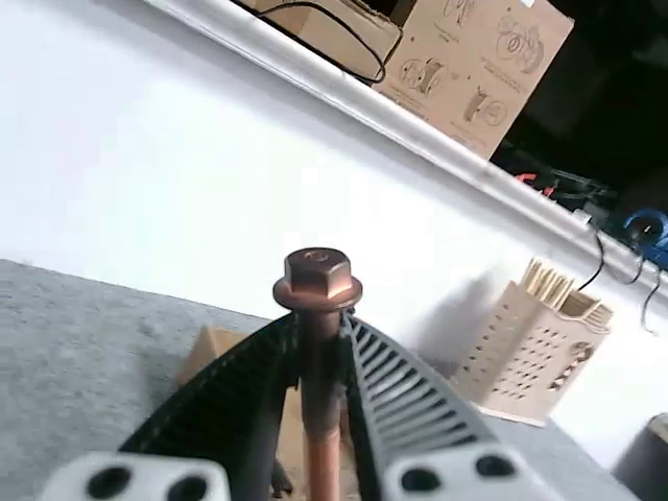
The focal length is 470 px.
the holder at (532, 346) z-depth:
57.1 cm
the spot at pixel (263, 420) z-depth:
9.5 cm
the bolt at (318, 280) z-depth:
11.6 cm
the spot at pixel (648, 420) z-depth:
101.1 cm
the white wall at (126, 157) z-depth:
41.1 cm
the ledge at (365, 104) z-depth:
43.0 cm
